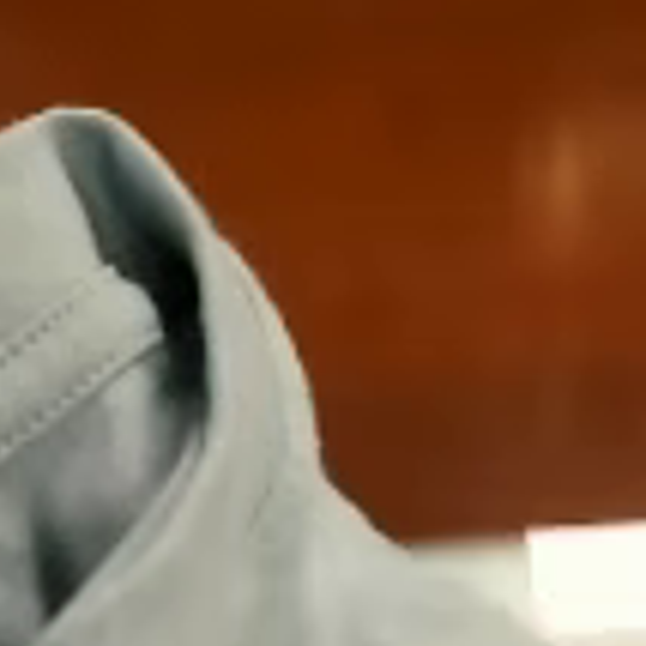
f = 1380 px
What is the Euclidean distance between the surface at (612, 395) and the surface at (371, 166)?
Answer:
Around 17.3 centimetres.
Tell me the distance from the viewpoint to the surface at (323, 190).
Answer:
I'd say 75.3 centimetres.
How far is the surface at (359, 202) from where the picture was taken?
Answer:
Somewhere near 74.8 centimetres.
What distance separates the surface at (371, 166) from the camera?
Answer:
The surface at (371, 166) sits about 75.3 centimetres away.
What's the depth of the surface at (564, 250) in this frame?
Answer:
Close to 72.7 centimetres.
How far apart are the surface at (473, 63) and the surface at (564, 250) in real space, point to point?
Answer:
Roughly 11.4 centimetres in a straight line.
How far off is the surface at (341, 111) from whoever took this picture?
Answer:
Depth: 76.4 centimetres.
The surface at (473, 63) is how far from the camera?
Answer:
Estimated at 76.5 centimetres.
